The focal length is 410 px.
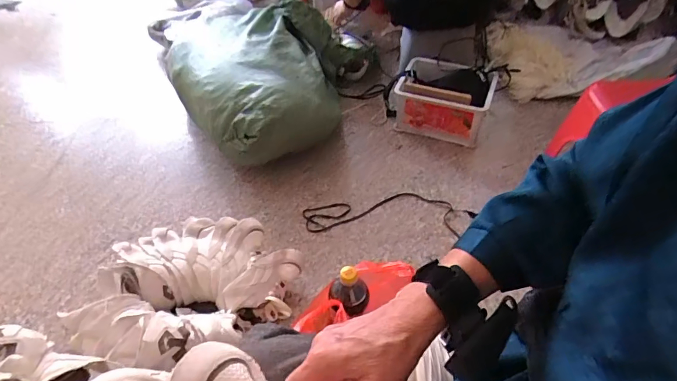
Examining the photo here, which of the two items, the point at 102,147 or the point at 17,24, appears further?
the point at 17,24

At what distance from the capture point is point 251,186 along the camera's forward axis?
3.915 feet

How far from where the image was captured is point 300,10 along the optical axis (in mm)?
1387

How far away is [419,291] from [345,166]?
0.942 meters

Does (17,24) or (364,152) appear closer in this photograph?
(364,152)

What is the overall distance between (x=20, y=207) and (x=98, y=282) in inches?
17.20

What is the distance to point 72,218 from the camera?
3.722 ft

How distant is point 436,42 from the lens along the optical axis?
1.531 m

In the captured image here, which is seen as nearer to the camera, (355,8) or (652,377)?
(652,377)

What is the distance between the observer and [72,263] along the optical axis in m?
1.030

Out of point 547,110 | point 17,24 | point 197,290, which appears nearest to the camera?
point 197,290

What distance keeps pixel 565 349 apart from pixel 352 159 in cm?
103.5

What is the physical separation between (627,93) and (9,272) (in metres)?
1.604

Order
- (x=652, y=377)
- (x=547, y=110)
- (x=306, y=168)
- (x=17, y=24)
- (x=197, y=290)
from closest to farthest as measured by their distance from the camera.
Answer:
1. (x=652, y=377)
2. (x=197, y=290)
3. (x=306, y=168)
4. (x=547, y=110)
5. (x=17, y=24)

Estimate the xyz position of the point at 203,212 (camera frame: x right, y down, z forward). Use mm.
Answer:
(-375, 61, 1139)

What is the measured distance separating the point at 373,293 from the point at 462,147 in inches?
26.51

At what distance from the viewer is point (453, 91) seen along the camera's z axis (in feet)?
4.211

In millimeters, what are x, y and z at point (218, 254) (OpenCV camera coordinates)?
(-261, 138, 888)

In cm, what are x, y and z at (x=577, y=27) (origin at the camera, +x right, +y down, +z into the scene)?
(99.4, -67.7, 170.3)

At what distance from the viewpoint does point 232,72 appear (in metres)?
1.171

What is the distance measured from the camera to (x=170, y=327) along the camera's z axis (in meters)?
0.754

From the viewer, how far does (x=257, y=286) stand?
85.9cm

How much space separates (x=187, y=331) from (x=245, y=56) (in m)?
0.799
